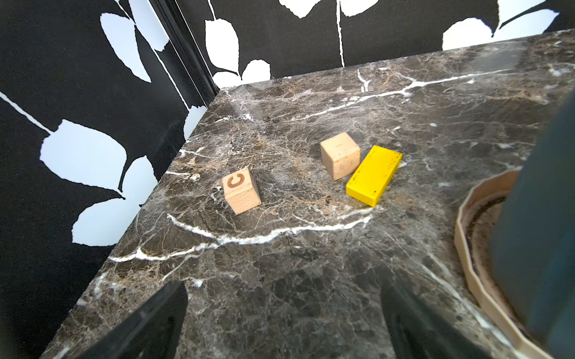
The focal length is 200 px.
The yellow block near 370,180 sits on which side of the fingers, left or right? Right
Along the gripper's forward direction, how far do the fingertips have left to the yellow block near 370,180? 10.1 centimetres
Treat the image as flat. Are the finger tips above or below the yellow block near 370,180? Below
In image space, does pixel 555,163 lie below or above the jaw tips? Above
